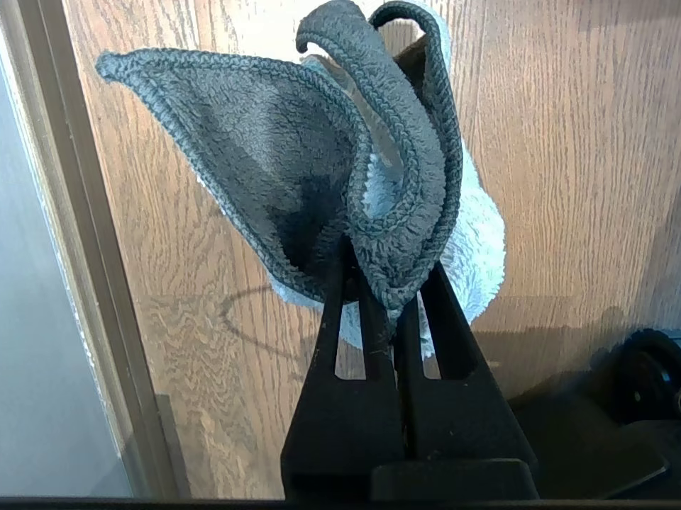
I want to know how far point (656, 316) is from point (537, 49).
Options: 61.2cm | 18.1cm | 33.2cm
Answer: 33.2cm
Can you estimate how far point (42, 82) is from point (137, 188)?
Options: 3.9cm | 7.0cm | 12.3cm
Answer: 12.3cm
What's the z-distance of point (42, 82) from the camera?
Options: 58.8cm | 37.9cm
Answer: 37.9cm
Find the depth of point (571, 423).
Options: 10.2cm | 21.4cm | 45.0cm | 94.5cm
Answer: 45.0cm
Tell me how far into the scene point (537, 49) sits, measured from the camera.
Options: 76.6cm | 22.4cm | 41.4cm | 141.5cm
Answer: 41.4cm
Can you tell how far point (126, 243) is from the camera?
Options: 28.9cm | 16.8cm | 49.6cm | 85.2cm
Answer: 49.6cm
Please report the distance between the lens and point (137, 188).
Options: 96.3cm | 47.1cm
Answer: 47.1cm
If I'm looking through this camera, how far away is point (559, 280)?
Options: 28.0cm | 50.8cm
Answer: 50.8cm
